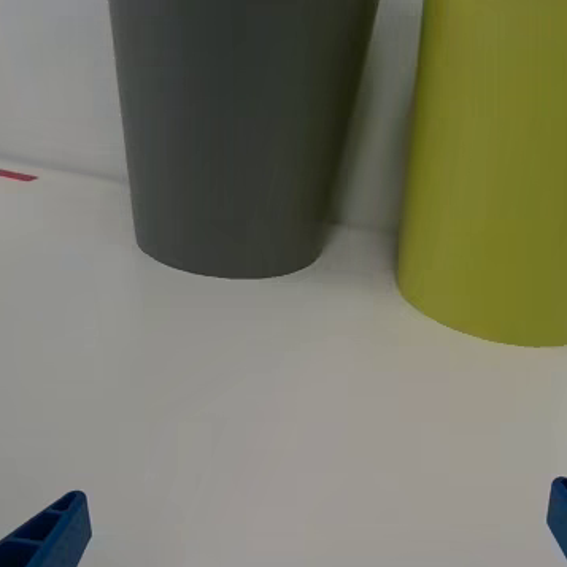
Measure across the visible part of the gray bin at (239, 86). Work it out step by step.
Real size ≈ 16.5 cm
Edges: (117, 81), (347, 122)
Apparent size = sqrt((347 - 117)^2 + (122 - 81)^2) = 234 px
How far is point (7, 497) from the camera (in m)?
0.257
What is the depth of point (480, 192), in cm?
39.2
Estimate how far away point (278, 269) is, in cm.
48.4
